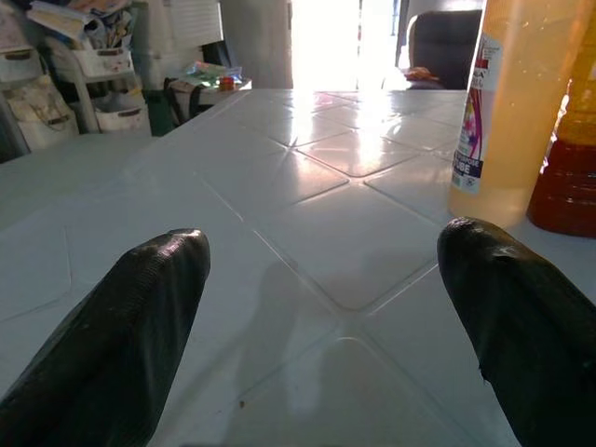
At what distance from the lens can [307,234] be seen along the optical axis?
25.5 centimetres

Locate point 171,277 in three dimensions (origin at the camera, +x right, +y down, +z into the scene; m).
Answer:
(-0.026, 0.011, 0.077)

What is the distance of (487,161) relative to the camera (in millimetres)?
254

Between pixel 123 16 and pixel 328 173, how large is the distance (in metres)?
1.46

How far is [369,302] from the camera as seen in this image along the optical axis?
0.631ft

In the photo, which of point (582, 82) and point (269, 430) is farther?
point (582, 82)

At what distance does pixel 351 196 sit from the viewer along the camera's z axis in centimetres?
30.9

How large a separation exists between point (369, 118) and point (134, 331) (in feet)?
1.75

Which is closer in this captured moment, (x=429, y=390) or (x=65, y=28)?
(x=429, y=390)

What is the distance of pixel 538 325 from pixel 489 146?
215mm

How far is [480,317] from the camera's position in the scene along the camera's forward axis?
8.0cm

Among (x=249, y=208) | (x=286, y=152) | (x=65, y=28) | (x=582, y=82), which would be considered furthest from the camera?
(x=65, y=28)

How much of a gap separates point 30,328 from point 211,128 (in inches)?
14.67

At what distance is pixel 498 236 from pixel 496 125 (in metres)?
0.19

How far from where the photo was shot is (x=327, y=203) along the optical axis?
0.30m

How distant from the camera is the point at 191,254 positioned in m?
0.09

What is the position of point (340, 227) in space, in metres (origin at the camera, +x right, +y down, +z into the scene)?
(0.027, 0.004, 0.263)

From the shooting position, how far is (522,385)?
67mm

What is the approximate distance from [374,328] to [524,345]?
0.372ft

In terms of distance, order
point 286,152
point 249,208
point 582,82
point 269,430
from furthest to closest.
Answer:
point 286,152, point 249,208, point 582,82, point 269,430

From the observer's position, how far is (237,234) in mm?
257

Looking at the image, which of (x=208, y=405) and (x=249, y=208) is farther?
(x=249, y=208)

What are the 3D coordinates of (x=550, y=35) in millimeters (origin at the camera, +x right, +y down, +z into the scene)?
(138, -103, 209)
